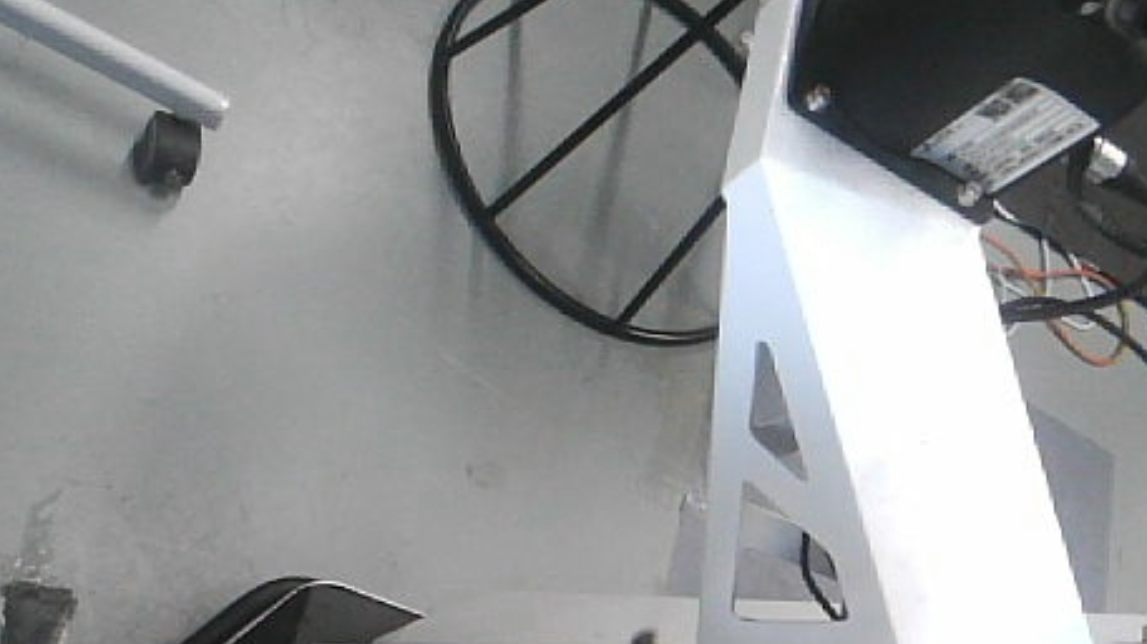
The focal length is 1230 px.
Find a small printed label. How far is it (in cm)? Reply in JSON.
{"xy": [1025, 122], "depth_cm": 40.9}
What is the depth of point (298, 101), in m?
1.17
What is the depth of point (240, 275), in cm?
108.9
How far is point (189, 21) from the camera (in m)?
1.13
